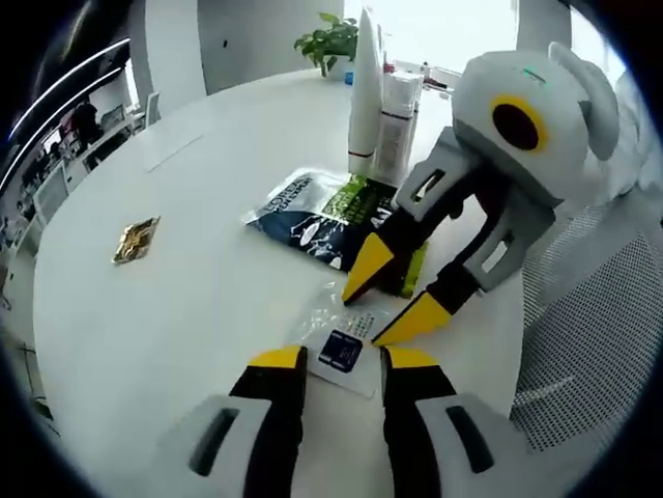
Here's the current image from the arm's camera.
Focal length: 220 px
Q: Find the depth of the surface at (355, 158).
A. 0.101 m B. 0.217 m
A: B
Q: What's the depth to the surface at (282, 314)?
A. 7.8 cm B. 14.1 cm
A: B
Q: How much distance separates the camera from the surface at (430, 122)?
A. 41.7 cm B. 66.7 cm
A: A
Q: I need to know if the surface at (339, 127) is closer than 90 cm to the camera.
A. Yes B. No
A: A
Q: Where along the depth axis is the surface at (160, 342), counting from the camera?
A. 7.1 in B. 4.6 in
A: B
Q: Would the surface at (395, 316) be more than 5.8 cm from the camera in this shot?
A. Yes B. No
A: A
